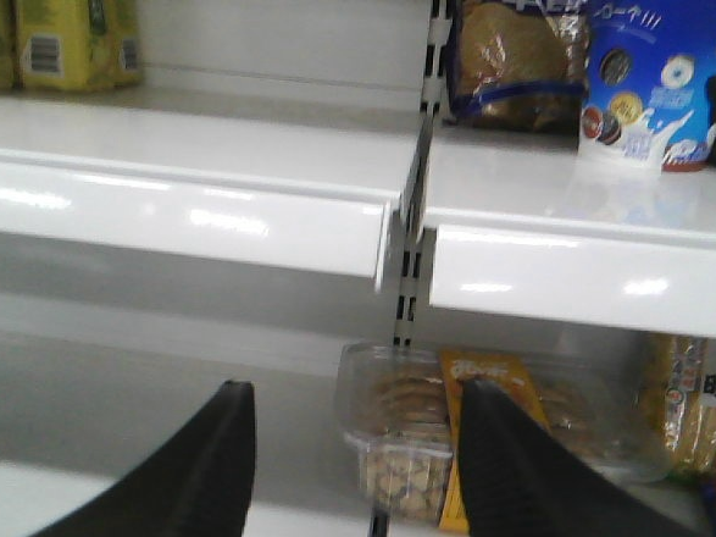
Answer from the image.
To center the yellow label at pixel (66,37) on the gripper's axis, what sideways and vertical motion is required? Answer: left 211 mm, then up 74 mm
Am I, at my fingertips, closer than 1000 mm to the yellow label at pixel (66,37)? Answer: yes
